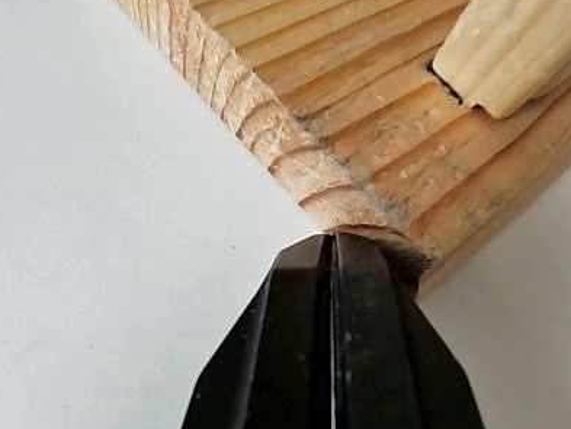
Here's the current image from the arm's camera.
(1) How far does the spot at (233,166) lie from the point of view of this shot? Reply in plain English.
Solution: It's roughly 12.4 cm from the lens.
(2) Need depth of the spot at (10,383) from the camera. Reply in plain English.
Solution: It's roughly 9.3 cm from the lens.
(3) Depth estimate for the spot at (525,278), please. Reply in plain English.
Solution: Maybe 11.2 cm.
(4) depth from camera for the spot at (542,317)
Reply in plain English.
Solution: Maybe 10.7 cm.
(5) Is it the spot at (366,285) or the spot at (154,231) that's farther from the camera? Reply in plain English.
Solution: The spot at (154,231) sits farther back.
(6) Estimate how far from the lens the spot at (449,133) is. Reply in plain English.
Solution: I'd estimate 9.7 cm.
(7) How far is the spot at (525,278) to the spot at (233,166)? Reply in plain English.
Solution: They're about 8.4 cm apart.
